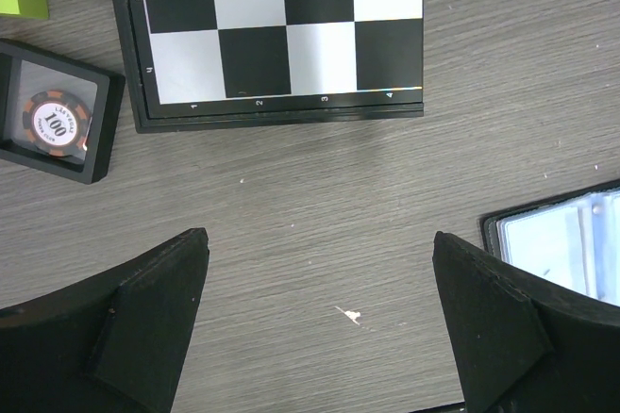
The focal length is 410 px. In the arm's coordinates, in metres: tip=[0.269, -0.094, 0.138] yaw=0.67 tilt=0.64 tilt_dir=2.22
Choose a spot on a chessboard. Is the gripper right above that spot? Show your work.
Chessboard: at (266, 41)
Spot straight below the gripper: (318, 171)
Gap right in the image ≈ -0.026 m
Gap up in the image ≈ 0.078 m
Image right, in the arm's axes = (cos(yaw), sin(yaw)) = (cos(0.67), sin(0.67)) = (0.784, 0.621)
Image up, in the arm's axes = (-sin(yaw), cos(yaw)) = (-0.621, 0.784)
Move = gap right × image right + gap up × image up = -0.026 × (0.784, 0.621) + 0.078 × (-0.621, 0.784) = (-0.069, 0.045) m
New position = tip + move = (0.269, -0.094) + (-0.069, 0.045) = (0.200, -0.049) m
Length of the move = √((-0.069)² + 0.045²) = 0.082 m
Lined up (within 0.02 m)? 0.082 ≥ 0.02, so no
